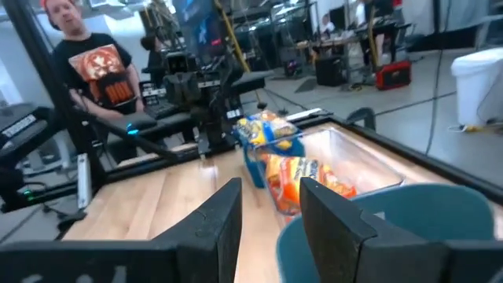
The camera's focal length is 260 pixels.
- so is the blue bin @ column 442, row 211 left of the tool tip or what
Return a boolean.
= False
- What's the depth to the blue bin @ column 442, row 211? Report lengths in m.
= 0.239
